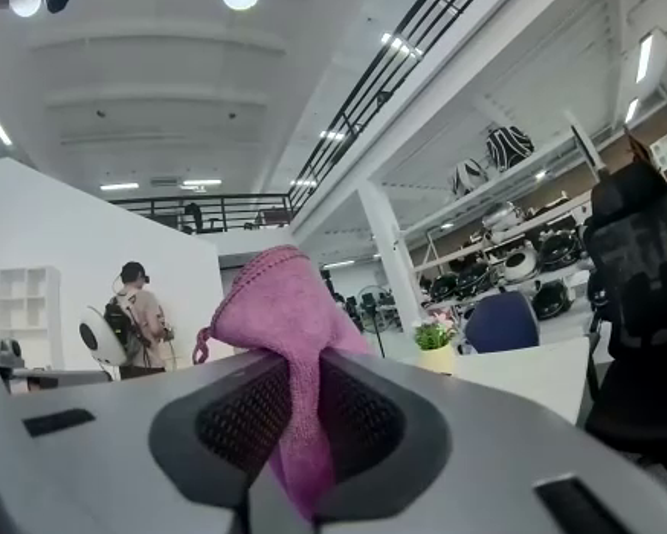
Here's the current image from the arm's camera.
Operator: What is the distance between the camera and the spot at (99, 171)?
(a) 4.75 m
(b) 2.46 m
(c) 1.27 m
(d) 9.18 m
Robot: (a)
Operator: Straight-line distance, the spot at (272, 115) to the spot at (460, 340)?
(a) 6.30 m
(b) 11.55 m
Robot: (a)
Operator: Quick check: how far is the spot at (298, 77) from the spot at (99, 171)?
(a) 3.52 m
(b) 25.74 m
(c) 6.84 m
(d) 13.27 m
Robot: (c)
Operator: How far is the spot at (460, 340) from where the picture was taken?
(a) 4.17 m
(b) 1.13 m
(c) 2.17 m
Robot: (c)
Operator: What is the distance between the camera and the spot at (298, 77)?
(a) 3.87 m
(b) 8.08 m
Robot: (a)
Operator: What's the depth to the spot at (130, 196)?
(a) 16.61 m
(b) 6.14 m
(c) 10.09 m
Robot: (b)
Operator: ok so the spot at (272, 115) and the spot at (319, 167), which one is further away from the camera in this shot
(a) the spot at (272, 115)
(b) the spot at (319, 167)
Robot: (a)
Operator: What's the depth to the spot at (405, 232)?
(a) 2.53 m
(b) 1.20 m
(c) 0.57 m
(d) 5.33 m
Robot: (a)
